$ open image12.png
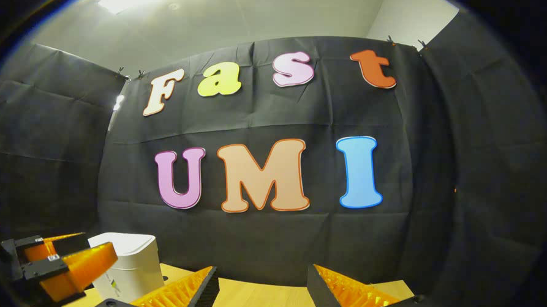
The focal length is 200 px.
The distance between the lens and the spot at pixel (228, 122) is 0.86 meters.
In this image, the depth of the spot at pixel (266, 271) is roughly 0.67 meters.
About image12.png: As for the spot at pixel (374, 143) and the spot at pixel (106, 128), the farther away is the spot at pixel (106, 128).
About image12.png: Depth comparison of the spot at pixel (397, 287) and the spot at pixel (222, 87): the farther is the spot at pixel (222, 87).
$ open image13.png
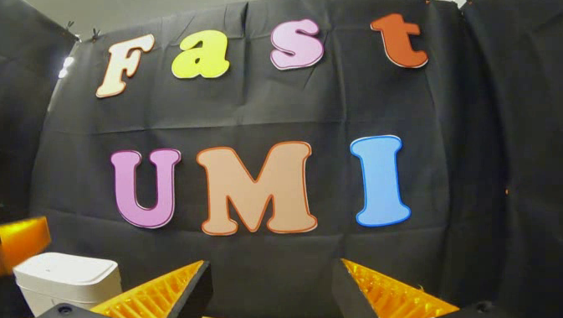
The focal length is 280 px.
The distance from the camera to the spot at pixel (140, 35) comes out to 1.09 meters.
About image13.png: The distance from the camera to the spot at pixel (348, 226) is 0.73 meters.
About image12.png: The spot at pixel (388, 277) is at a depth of 0.56 meters.
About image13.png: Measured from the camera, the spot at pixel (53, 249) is 0.76 meters away.
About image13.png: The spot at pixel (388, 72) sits 0.82 meters from the camera.
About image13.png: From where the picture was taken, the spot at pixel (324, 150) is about 0.79 meters away.
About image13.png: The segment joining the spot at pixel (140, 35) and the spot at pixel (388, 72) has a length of 1.13 meters.
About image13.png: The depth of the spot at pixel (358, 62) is 0.85 meters.
